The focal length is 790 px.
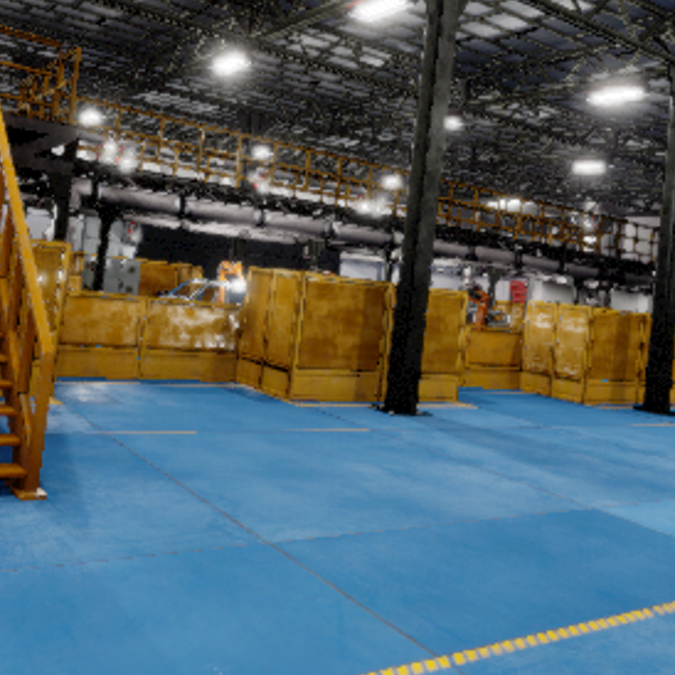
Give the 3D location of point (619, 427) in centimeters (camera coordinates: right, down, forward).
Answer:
(537, 162, 1517)

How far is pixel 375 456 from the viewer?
10.1 metres

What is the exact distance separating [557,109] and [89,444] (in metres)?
22.3

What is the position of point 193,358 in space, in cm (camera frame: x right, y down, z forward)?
(-271, 31, 1509)

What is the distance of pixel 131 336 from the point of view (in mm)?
14378

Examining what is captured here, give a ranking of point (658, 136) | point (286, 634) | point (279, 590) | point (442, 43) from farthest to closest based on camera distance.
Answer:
point (658, 136) → point (442, 43) → point (279, 590) → point (286, 634)

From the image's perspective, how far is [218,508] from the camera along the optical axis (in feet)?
23.6

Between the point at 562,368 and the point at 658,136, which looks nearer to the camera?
the point at 562,368

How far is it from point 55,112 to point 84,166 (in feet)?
11.3

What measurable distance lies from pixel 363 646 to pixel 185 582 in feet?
4.38

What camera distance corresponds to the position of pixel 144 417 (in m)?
11.0

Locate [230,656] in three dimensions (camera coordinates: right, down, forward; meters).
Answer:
(-0.57, 1.69, 4.52)

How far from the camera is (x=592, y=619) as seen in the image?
5.59 meters

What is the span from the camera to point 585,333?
18.5 metres

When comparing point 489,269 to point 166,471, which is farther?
point 489,269

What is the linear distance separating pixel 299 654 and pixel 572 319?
15.5m

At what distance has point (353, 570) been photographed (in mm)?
6032

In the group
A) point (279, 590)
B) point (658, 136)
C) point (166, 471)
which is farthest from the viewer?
point (658, 136)

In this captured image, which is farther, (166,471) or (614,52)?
(614,52)

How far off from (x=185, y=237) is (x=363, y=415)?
2186cm

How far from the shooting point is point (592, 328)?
18.4 metres

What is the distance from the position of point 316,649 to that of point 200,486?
3357 mm

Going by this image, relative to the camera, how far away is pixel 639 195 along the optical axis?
1747 inches
